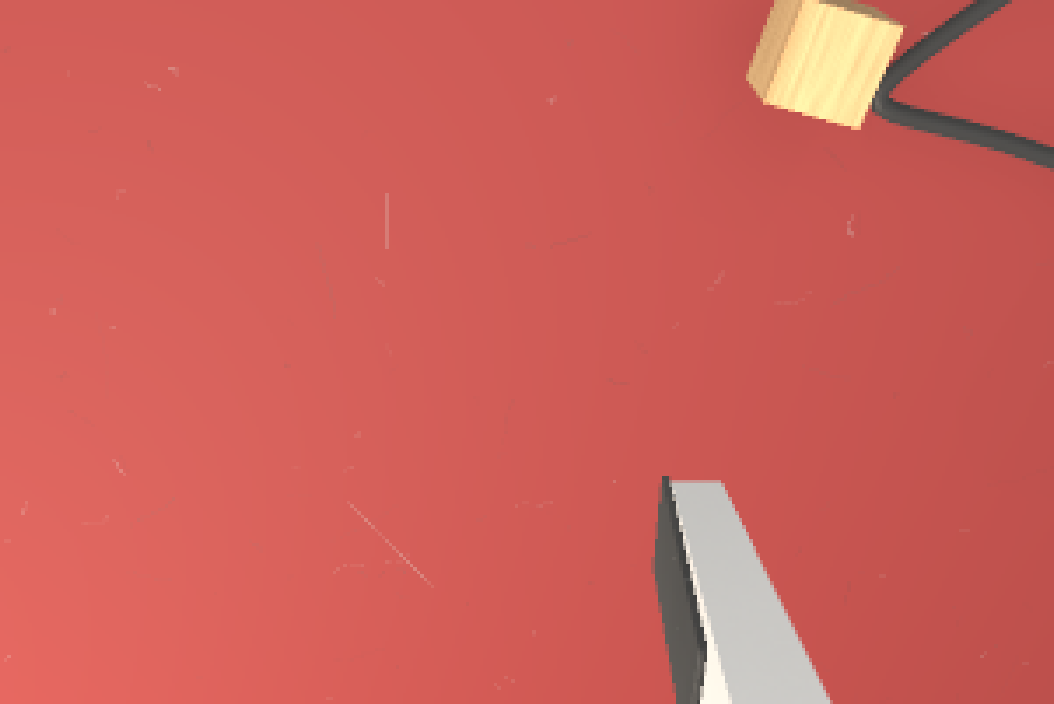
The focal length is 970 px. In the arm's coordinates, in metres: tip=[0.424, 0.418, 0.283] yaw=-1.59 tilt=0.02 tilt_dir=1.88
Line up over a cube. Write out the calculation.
Cube: at (824, 54)
Where the gripper would land: (435, 131)
Gap right in the image: about 0.107 m
Gap up in the image: about 0.031 m
Image right, in the arm's axes = (cos(yaw), sin(yaw)) = (cos(-1.59), sin(-1.59)) = (-0.019, -1.000)
Image up, in the arm's axes = (-sin(yaw), cos(yaw)) = (1.000, -0.019)
Move = gap right * image right + gap up * image up = 0.107 * (-0.019, -1.000) + 0.031 * (1.000, -0.019) = (0.029, -0.108) m
New position = tip + move = (0.424, 0.418) + (0.029, -0.108) = (0.453, 0.310) m
Distance to move = sqrt(0.029^2 + (-0.108)^2) = 0.112 m
Lined up already (within 0.02 m)? 0.112 >= 0.02, so no
